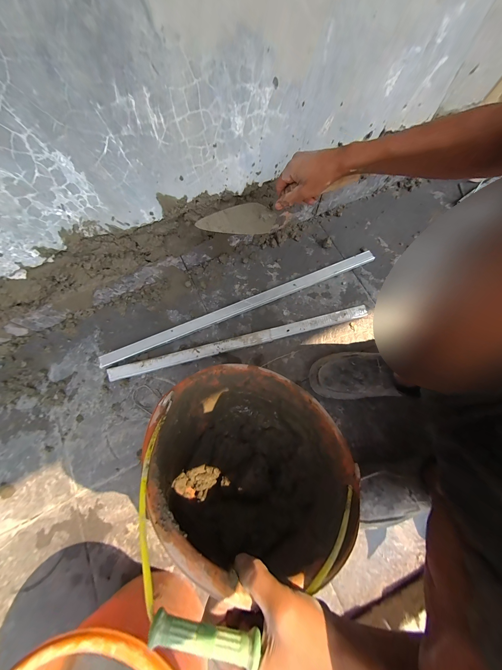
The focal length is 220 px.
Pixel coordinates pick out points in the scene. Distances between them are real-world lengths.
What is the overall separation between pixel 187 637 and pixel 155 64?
0.543 meters

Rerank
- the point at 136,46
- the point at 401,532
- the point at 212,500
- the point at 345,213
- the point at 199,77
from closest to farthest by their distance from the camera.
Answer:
the point at 136,46 → the point at 199,77 → the point at 212,500 → the point at 401,532 → the point at 345,213

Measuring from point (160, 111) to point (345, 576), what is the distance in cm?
81.6

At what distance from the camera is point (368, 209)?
0.664 m

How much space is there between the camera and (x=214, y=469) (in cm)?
41.2

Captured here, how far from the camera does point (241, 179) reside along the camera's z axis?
0.444 m

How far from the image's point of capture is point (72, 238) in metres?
0.394

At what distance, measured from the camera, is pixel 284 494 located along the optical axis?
0.357m

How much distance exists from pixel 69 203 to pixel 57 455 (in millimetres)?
498

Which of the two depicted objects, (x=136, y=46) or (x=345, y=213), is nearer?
(x=136, y=46)

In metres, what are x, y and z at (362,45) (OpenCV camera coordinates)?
(0.169, -0.438, 0.339)

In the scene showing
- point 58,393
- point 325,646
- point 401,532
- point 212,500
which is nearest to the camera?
point 325,646

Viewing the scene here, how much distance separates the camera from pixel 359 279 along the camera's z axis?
59.9cm

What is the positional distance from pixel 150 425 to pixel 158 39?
441 mm

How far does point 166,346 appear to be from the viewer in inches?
21.54

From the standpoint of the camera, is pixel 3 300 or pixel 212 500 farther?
pixel 3 300

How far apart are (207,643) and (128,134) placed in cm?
53.1

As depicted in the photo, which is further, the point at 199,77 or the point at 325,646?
the point at 199,77

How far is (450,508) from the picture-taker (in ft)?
0.808

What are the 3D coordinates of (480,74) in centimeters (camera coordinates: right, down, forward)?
(48.9, -55.4, 47.6)

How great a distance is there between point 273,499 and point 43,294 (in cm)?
59.9

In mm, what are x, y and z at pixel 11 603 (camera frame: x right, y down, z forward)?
(-431, 483, 403)

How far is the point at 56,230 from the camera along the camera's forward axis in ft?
1.217
